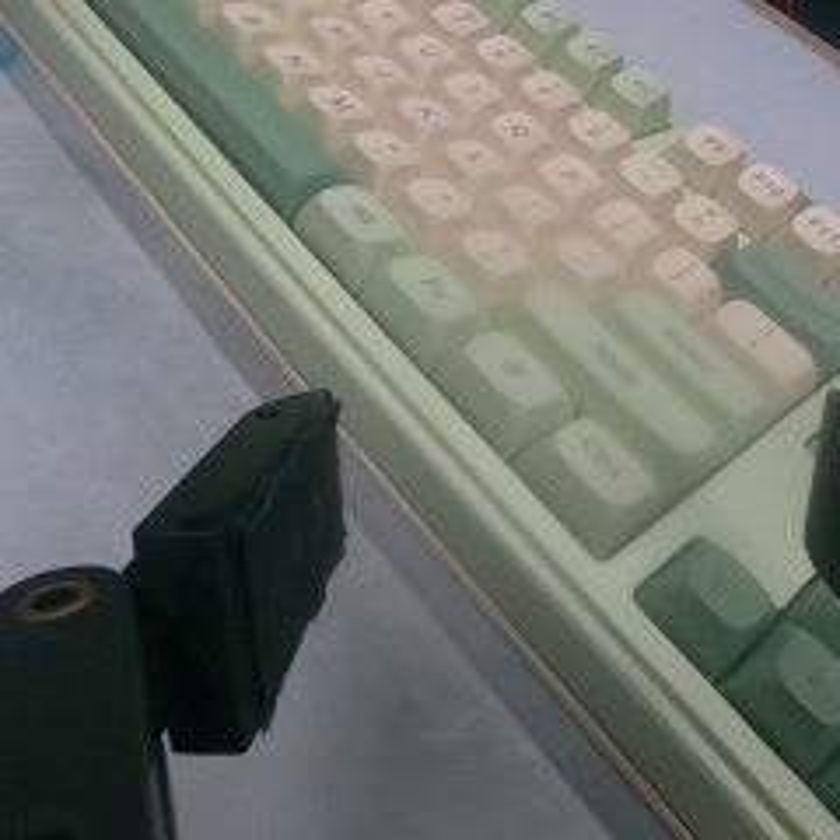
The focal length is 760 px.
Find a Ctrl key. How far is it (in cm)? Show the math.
Location: (582, 470)
Edge pixels: (549, 436), (637, 531)
Size in pixels = √((637 − 549)² + (531 − 436)²) = 129 px
Physical size ≈ 2.2 cm
Depth = focal length × physical size ÷ size in pixels = 760 × 2.2 ÷ 129 = 13.0 cm
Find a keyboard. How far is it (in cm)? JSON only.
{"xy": [582, 306], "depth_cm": 15.9}
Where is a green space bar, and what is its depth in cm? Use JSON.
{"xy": [264, 138], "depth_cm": 16.0}
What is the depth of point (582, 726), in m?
0.127
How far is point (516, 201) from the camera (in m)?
0.170
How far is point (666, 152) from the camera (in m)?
0.205
